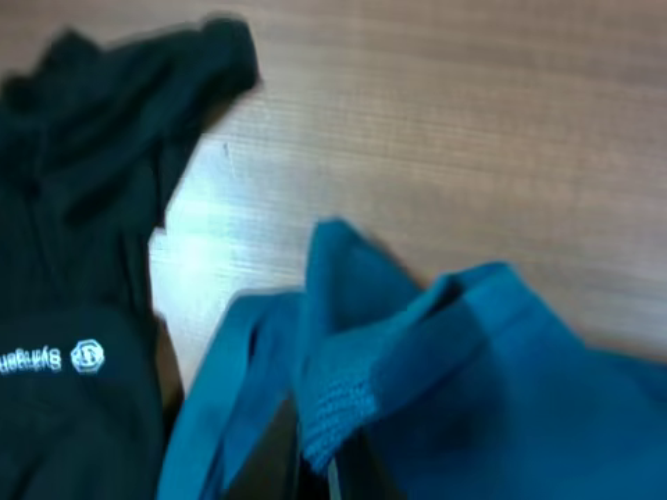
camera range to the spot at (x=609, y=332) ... 0.29 m
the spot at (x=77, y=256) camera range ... 0.30 m
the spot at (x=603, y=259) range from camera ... 0.29 m
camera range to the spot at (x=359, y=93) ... 0.31 m
